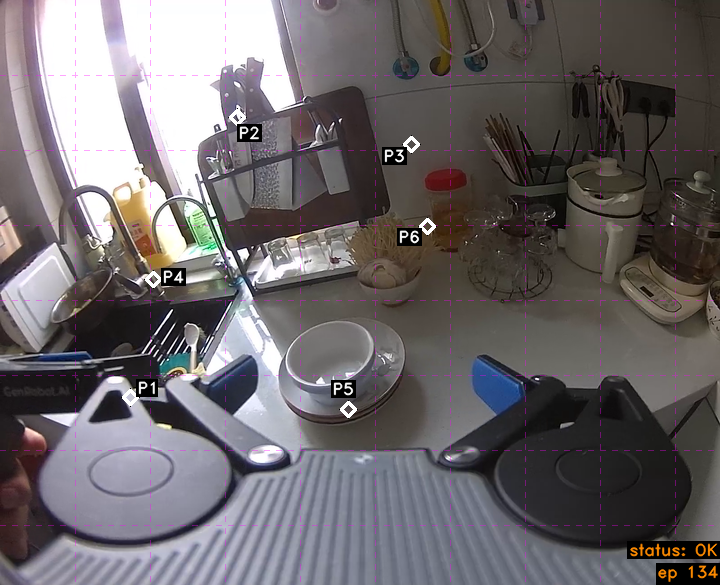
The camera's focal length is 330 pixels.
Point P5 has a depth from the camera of 39.5 cm.
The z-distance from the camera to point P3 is 70.6 cm.
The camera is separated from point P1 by 6.5 cm.
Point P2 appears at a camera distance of 53.6 cm.
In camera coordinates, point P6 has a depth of 81.2 cm.
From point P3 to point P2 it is 38.1 cm.
